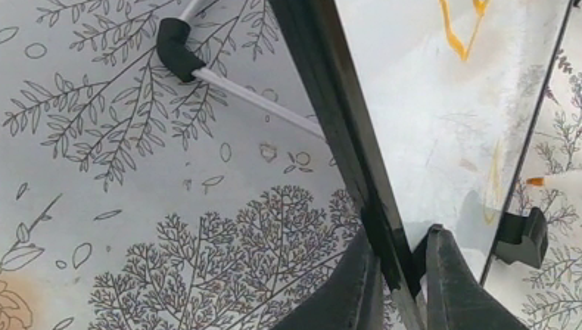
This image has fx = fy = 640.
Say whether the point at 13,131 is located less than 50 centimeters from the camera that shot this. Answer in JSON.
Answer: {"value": true}
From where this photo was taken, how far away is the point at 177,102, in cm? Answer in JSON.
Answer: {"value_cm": 24.8}
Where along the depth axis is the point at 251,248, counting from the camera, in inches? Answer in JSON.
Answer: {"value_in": 9.3}
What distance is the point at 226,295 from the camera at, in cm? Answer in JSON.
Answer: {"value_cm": 22.8}
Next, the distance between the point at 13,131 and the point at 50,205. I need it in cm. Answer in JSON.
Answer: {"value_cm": 2.8}
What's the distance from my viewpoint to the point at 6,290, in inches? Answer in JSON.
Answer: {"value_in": 8.4}
